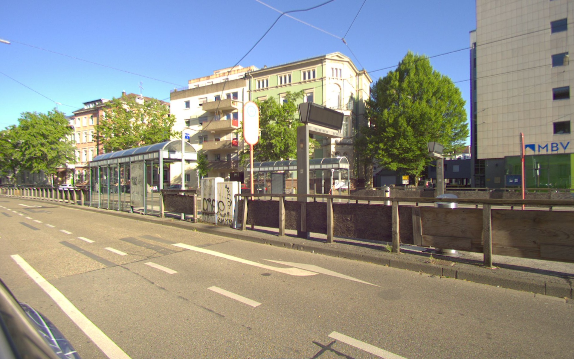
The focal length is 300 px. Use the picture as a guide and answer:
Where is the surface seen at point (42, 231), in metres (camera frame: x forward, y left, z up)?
(9.33, 7.50, -1.62)

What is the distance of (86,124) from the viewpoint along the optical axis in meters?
59.1

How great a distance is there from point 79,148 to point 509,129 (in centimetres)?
7106

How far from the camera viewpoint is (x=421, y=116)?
27.9 metres

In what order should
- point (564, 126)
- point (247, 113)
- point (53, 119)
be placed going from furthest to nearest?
point (53, 119) > point (564, 126) > point (247, 113)

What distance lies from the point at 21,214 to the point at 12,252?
11101 mm

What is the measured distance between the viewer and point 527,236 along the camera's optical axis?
14.1 ft

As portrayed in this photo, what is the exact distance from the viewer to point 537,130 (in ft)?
99.6

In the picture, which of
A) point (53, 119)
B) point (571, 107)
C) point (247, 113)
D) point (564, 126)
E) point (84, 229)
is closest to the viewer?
point (247, 113)

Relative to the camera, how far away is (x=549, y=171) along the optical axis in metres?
26.3

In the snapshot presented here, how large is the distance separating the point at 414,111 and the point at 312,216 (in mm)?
25399

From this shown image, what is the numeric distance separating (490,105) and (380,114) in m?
11.9

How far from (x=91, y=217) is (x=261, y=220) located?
9.36 meters

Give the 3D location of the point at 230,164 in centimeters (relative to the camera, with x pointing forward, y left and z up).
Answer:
(4024, 705, 190)

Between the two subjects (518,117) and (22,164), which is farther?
(22,164)

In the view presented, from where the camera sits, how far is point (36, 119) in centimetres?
5387

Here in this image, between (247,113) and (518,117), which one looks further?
(518,117)

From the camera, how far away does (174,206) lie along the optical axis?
35.1ft

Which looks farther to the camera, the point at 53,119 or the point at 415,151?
the point at 53,119

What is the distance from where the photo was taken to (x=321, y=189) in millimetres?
35664

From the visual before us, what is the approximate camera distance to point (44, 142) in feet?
173

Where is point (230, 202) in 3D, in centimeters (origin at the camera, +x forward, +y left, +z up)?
(876, 155, -69)

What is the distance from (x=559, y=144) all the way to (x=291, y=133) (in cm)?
2418
